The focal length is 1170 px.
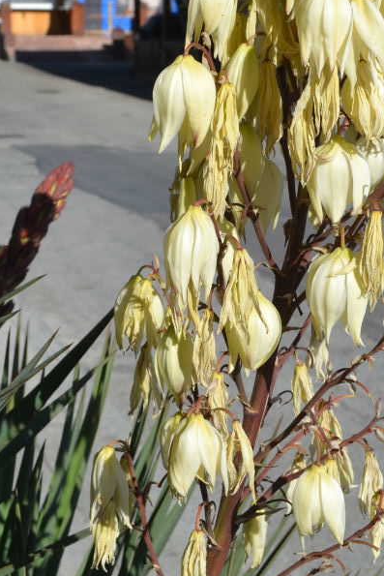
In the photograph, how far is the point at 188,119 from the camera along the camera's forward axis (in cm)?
132

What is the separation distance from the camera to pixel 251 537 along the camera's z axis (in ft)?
5.15

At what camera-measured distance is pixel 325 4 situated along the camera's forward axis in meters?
1.20

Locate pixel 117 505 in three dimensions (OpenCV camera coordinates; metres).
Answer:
(-0.10, 0.28, 1.54)

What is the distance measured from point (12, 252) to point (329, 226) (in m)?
0.59

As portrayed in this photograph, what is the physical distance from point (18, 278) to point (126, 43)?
4083cm

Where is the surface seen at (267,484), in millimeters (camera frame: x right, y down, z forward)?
(106, 273, 1653)

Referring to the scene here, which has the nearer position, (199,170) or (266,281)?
(199,170)

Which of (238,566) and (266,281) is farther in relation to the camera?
(266,281)

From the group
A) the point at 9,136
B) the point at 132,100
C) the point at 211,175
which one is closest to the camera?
the point at 211,175

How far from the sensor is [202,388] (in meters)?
1.41

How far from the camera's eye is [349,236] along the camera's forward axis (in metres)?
1.42

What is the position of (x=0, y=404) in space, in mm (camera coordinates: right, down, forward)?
(-261, 158, 1619)

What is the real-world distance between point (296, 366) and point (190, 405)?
0.51ft

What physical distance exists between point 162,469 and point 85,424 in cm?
167

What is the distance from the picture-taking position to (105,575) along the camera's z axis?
1.92m

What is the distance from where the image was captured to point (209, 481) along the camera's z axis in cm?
135

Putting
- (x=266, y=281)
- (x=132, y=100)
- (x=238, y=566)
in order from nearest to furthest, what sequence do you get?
1. (x=238, y=566)
2. (x=266, y=281)
3. (x=132, y=100)

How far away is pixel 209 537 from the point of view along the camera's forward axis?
57.4 inches

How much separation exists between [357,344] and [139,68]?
110 feet

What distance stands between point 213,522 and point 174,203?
46cm

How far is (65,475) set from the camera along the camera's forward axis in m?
2.19

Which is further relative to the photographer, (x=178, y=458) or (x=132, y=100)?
(x=132, y=100)
